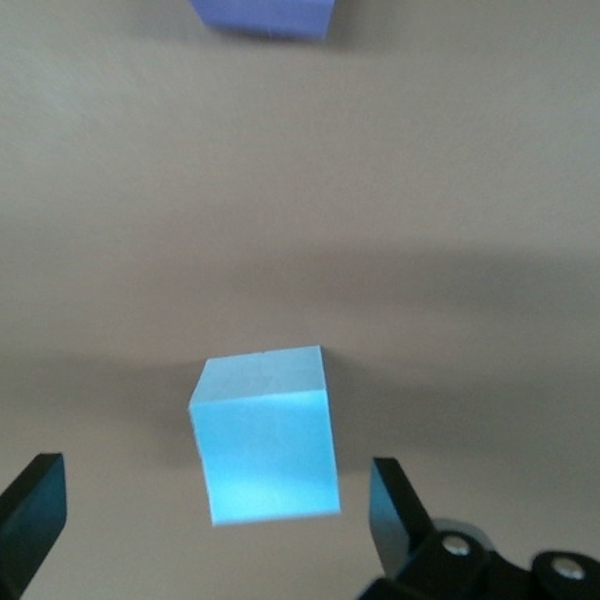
Tell me the width of the small sky-blue matte cube in the real world. Roughly is fine. Answer in a sentence. Answer: The width of the small sky-blue matte cube is 59 millimeters.
Could you estimate how far the small sky-blue matte cube is from the camera? Roughly is fine. Answer in a sentence. Answer: From the viewpoint of this photo, the small sky-blue matte cube is 223 millimeters away.
